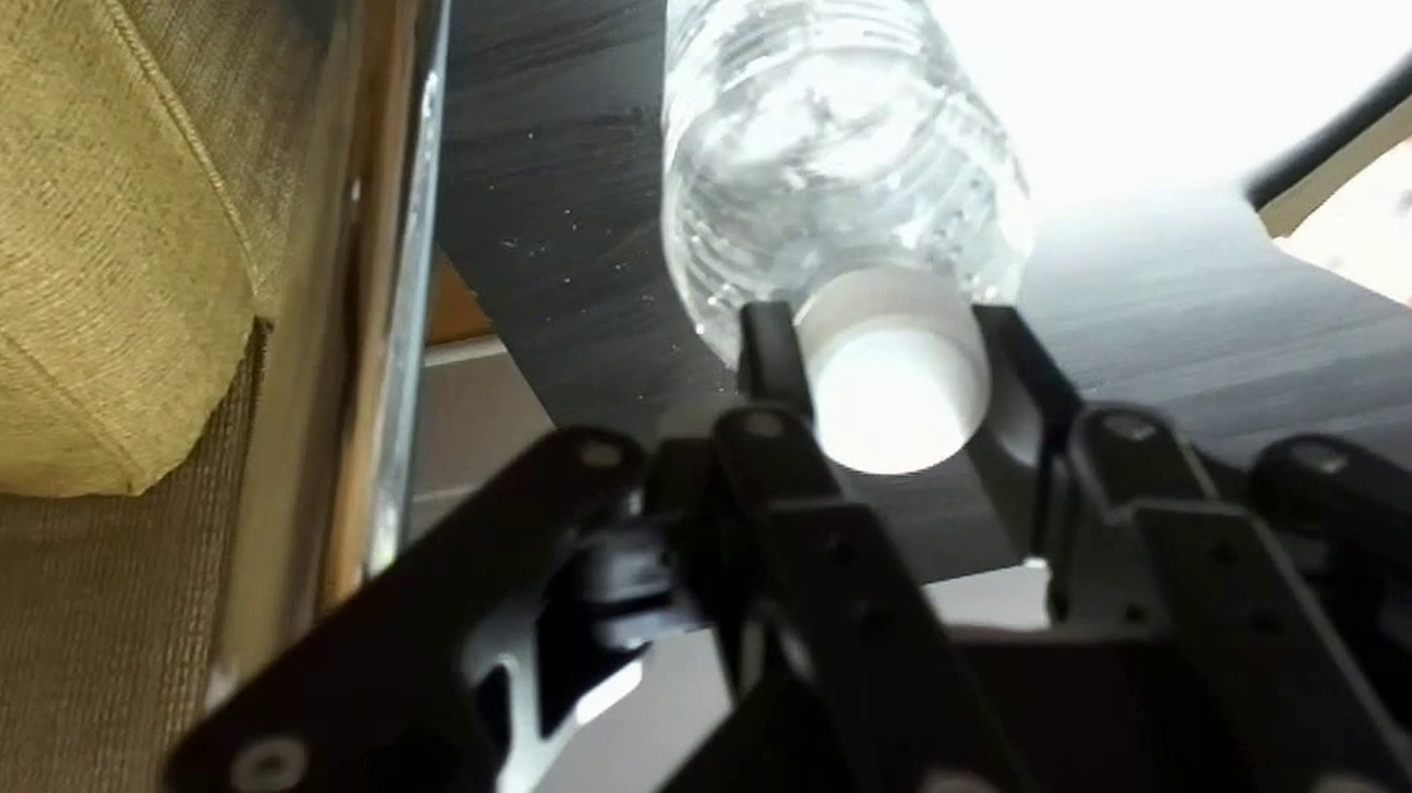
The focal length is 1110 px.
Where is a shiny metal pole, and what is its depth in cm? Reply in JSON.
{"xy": [327, 462], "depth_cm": 16.8}
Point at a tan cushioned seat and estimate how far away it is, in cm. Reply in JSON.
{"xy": [5, 50], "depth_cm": 39.0}
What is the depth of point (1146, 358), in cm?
54.1
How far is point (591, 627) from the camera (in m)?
0.12
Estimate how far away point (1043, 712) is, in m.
0.09
